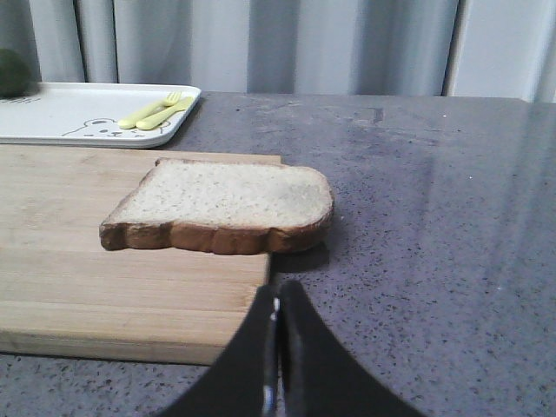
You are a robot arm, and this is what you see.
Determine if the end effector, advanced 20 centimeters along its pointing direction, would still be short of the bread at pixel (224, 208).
no
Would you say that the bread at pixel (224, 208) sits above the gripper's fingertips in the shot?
yes
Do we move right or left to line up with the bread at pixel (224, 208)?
left
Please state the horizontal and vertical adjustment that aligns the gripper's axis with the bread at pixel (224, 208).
left 3.7 centimeters, then down 3.2 centimeters
